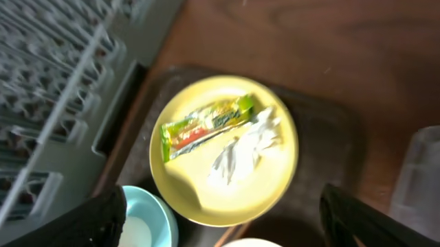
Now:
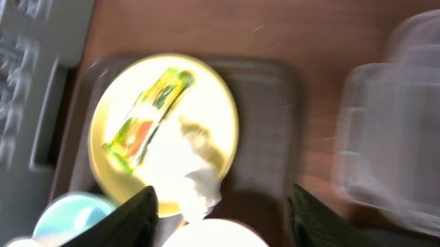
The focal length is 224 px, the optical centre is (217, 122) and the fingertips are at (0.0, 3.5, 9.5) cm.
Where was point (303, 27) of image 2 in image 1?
[371, 79]
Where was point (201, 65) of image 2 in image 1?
[269, 94]
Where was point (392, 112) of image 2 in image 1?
out of view
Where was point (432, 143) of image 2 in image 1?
out of view
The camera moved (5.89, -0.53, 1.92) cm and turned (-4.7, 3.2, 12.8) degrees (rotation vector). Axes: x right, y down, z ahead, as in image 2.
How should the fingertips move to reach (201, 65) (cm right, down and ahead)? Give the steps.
Match in image 1: (269, 94)
Lens distortion: small
Without the rotation = (269, 94) rotated by (4.7, -3.2, -12.8) degrees = (247, 66)
Disparity in x = 247 - 201 = 46 px
Pixels from centre = 247 - 217 = 30 px
Depth = (focal length * move right - pixels from centre * move ahead) / disparity = (224 * 5.89 - 30 * 1.92) / 46 = (1319.36 - 57.6) / 46 = 1261.76 / 46 = 27.4 cm
Right of the camera = (x - centre x) * depth / focal length = (201 - 217) * 27.4 / 224 = -2.0 cm
Down from the camera = (y - centre y) * depth / focal length = (65 - 122) * 27.4 / 224 = -7.0 cm
From the fingertips = (right, down, depth) - fingertips = (-2.0, -7.0, 27.4) - (0.0, 3.5, 9.5) = (-2.0, -10.5, 17.9) cm
Between the fingers? no
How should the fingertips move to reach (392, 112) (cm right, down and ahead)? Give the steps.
Match in image 1: out of view, so can't triangulate
Depth ~ 21.6 cm
Right of the camera ~ 17.1 cm
Down from the camera ~ -0.9 cm
From the fingertips = (right, down, depth) - fingertips = (17.1, -0.9, 21.6) - (0.0, 3.5, 9.5) = (17.1, -4.4, 12.1) cm
Between the fingers? no
